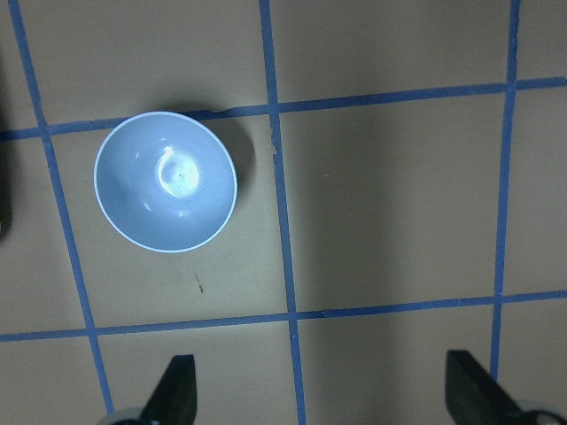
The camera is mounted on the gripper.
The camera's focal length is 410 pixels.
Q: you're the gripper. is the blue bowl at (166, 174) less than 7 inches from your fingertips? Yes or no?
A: no
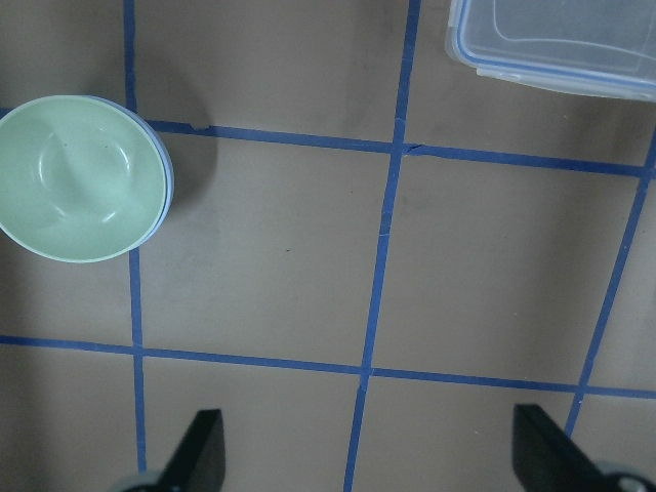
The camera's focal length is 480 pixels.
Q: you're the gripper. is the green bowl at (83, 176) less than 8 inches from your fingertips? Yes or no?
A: no
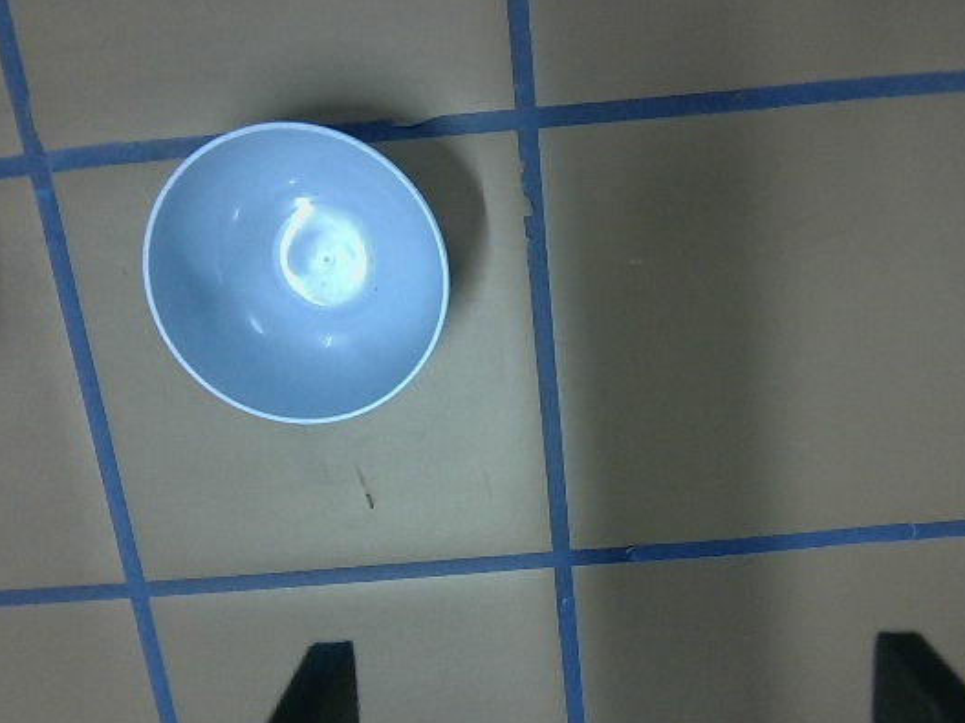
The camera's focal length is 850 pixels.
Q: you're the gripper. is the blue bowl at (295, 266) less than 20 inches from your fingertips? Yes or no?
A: yes
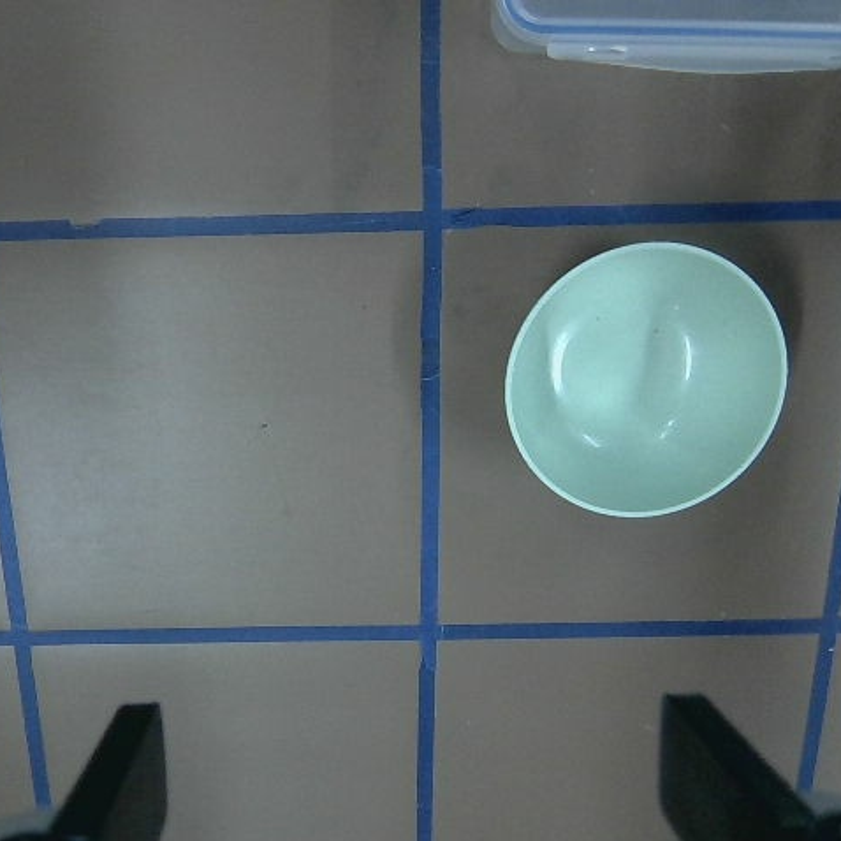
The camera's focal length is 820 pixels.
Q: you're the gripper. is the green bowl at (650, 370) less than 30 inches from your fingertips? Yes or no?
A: yes
